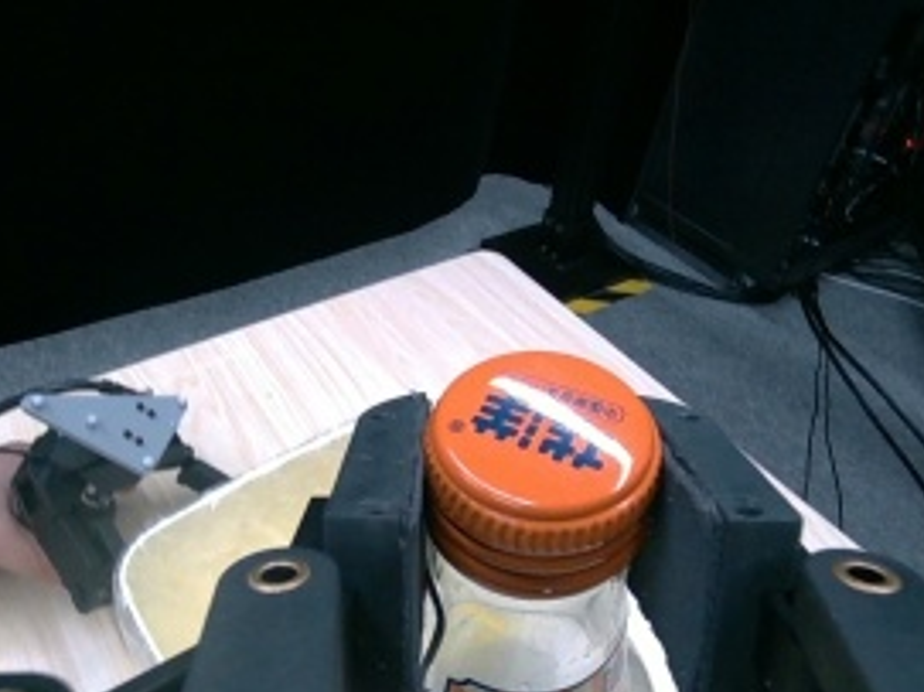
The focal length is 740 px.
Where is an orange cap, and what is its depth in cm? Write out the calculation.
Position in the image: (540, 438)
Opposite edges: (427, 473), (656, 473)
Apparent size = 656 - 427 = 229 px
Real size ≈ 2.6 cm
Depth = focal length * real size / apparent size = 740 * 2.6 / 229 = 8.4 cm
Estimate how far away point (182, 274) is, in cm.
140.3
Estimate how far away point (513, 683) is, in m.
0.094
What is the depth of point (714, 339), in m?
1.726
